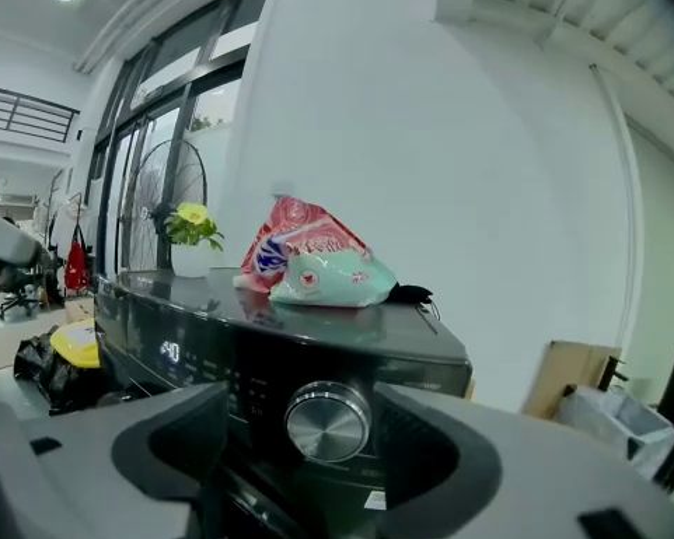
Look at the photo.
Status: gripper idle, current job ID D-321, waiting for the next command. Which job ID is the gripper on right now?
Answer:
D-321
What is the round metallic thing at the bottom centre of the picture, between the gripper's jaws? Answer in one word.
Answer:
Knob
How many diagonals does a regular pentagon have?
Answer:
A regular pentagon has five diagonals.
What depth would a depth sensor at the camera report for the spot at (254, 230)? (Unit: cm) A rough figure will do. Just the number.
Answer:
101
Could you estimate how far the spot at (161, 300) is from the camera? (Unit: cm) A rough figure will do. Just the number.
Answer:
19
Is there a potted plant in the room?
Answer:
Yes, there is.
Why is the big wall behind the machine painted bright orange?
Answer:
The big wall isn't orange; it's a plain, pale whitish colour.
